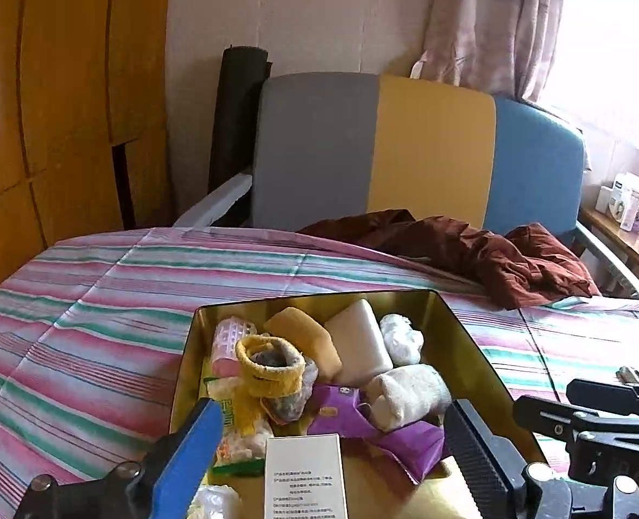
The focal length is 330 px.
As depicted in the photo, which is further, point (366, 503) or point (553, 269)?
point (553, 269)

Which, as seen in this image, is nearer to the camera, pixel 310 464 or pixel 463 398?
pixel 310 464

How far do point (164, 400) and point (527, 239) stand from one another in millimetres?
813

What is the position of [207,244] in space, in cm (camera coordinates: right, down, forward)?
(-20.1, -3.1, 57.9)

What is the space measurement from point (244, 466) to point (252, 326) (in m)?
0.158

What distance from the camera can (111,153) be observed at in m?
0.951

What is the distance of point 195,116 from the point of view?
49.73 inches

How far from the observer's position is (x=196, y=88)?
3.956 feet

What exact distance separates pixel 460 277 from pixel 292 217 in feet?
2.204

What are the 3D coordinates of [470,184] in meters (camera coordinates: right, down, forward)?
(0.459, -0.245, 0.939)

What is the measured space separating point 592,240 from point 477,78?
2.236ft

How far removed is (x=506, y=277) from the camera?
0.431 m

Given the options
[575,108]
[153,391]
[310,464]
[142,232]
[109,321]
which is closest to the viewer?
[310,464]

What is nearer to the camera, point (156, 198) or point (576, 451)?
point (576, 451)

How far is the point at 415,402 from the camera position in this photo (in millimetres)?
247

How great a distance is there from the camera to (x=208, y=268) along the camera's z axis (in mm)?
508

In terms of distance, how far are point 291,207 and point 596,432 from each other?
102.1 centimetres

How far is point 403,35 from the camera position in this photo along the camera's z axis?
1.010 metres

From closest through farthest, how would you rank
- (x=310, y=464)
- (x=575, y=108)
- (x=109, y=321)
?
(x=310, y=464) < (x=109, y=321) < (x=575, y=108)

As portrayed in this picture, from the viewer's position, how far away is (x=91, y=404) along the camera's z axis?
0.267 m

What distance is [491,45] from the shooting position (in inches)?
34.58

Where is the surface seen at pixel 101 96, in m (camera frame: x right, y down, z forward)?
(-0.709, -0.569, 0.834)

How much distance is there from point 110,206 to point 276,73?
0.775 metres
